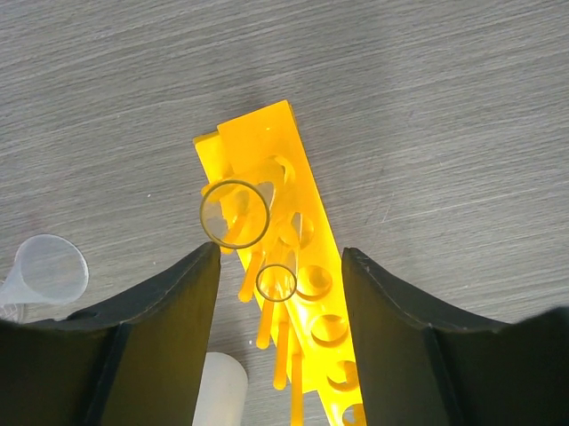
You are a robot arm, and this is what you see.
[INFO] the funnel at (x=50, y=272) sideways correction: 200mm to the left.
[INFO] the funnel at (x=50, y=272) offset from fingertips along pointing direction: 67mm.
